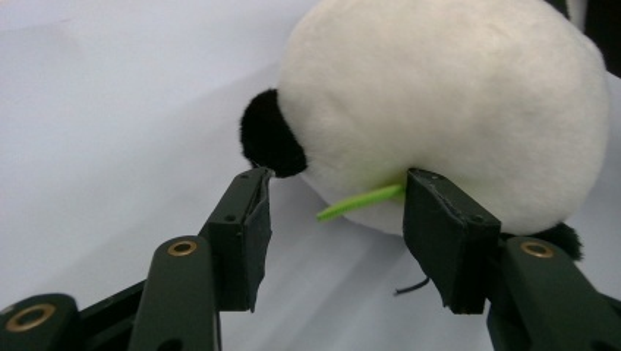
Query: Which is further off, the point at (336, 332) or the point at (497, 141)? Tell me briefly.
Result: Looks like the point at (336, 332).
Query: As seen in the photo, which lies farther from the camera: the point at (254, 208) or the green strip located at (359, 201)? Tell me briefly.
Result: The green strip located at (359, 201) is the farther one.
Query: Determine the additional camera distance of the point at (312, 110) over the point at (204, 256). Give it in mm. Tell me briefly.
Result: It's 54 mm farther away.
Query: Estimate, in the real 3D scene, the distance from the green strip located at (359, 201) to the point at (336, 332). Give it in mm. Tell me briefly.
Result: Just about 67 mm.
